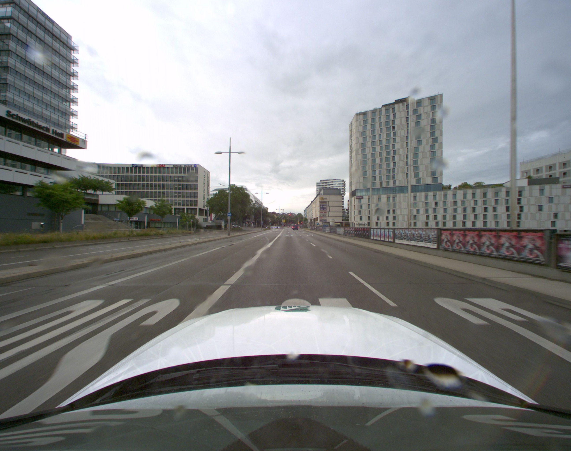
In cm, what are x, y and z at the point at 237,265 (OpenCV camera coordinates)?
(-207, 161, 849)

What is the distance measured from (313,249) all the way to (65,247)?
21.5 metres

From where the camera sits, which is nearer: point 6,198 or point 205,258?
point 205,258

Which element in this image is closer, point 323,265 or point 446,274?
point 446,274

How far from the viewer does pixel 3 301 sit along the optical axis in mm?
4541

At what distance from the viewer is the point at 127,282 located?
20.1 ft

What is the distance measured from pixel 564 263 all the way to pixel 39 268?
596 inches

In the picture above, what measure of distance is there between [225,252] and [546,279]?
42.8 feet

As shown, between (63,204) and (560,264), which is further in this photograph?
(63,204)

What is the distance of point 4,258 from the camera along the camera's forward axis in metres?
12.4

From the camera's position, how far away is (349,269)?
24.4 ft

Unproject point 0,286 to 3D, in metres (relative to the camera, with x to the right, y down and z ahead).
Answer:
(-7.88, 1.67, 5.82)

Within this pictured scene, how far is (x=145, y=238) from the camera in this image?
29.8 meters

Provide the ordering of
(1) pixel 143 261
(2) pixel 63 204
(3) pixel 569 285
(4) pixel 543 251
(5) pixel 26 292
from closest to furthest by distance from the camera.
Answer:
(3) pixel 569 285, (5) pixel 26 292, (4) pixel 543 251, (1) pixel 143 261, (2) pixel 63 204

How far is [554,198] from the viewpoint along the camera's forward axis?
77.0 meters

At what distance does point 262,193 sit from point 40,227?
49.5 metres

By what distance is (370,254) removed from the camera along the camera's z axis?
37.2 ft

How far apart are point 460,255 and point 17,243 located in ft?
91.6

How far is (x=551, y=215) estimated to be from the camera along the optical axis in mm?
77236

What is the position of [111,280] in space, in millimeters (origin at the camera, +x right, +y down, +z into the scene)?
(-5288, 1638, 6332)

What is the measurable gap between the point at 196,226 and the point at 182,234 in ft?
138

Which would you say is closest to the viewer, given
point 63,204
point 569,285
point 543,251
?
point 569,285

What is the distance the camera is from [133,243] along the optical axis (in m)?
23.3
